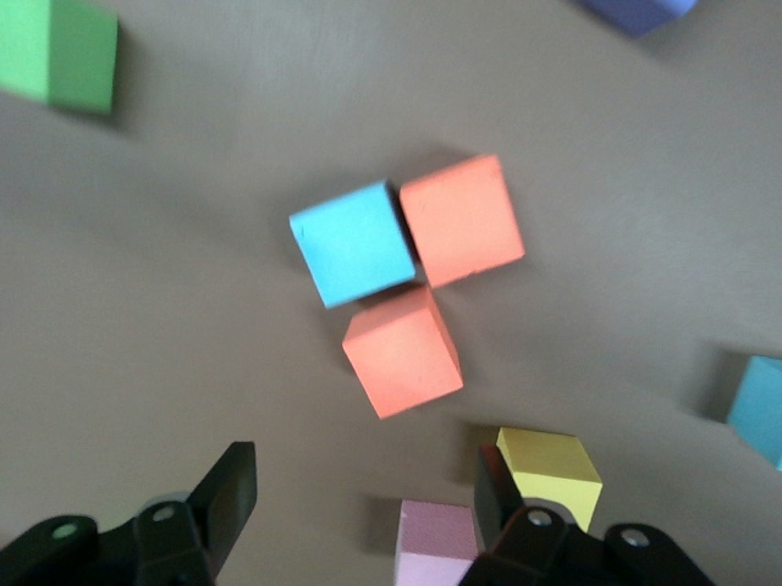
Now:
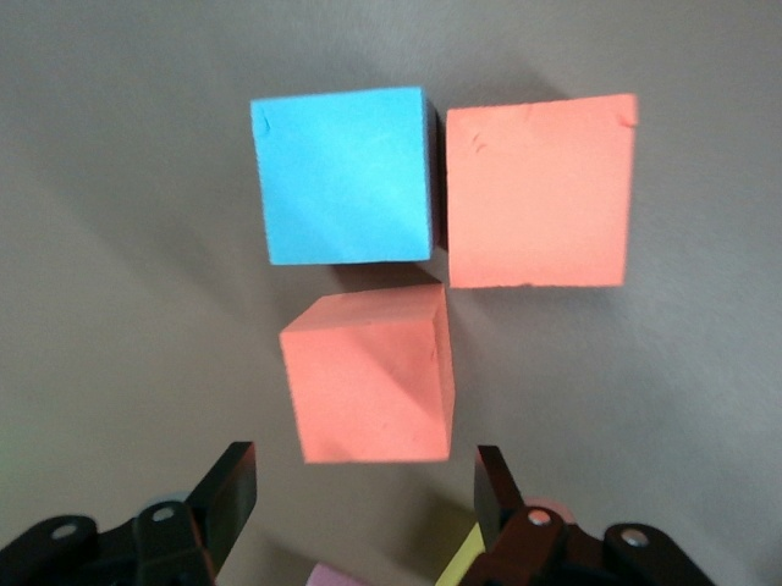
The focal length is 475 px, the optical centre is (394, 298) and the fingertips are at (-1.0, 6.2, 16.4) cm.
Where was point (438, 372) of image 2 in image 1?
[441, 339]
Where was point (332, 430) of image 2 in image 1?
[389, 393]
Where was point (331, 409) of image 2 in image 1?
[385, 380]
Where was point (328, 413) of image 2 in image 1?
[383, 383]
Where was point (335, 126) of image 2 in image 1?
[341, 218]
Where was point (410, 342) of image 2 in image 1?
[419, 327]
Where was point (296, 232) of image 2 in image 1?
[335, 285]
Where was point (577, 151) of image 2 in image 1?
[476, 194]
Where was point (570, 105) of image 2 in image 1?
[464, 171]
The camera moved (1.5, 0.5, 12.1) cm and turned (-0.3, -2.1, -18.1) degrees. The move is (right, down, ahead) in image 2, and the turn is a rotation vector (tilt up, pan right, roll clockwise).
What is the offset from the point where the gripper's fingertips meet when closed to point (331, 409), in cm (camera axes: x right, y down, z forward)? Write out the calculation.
Match in image 1: (385, 380)
Lens distortion: small
Corrected for the turn = (385, 380) rotated by (0.3, 2.1, 18.1) degrees = (378, 373)
Disparity in x = 378 - 331 = 47 px
Pixels from centre = 378 - 394 = -16 px
Depth = (focal length * move right - pixels from centre * move ahead) / disparity = (475 * 1.5 - (-16) * 12.1) / 47 = (712.5 - (-193.6)) / 47 = 906.1 / 47 = 19.3 cm
Right of the camera = (x - centre x) * depth / focal length = (331 - 394) * 19.3 / 475 = -2.6 cm
Down from the camera = (y - centre y) * depth / focal length = (409 - 298) * 19.3 / 475 = 4.5 cm
Offset = (right, down, depth) - fingertips = (-2.6, 4.5, 19.3) - (-1.0, 6.2, 16.4) = (-1.6, -1.7, 2.9) cm
If I closed now, would that point be between the fingertips? no
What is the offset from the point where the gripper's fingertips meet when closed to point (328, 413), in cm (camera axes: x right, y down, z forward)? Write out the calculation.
Match in image 1: (383, 383)
Lens distortion: small
Corrected for the turn = (383, 383) rotated by (0.3, 2.1, 18.1) degrees = (375, 375)
Disparity in x = 375 - 328 = 47 px
Pixels from centre = 375 - 394 = -19 px
Depth = (focal length * move right - pixels from centre * move ahead) / disparity = (475 * 1.5 - (-19) * 12.1) / 47 = (712.5 - (-229.9)) / 47 = 942.4 / 47 = 20.1 cm
Right of the camera = (x - centre x) * depth / focal length = (328 - 394) * 20.1 / 475 = -2.8 cm
Down from the camera = (y - centre y) * depth / focal length = (413 - 298) * 20.1 / 475 = 4.9 cm
Offset = (right, down, depth) - fingertips = (-2.8, 4.9, 20.1) - (-1.0, 6.2, 16.4) = (-1.8, -1.3, 3.7) cm
If I closed now, would that point be between the fingertips? no
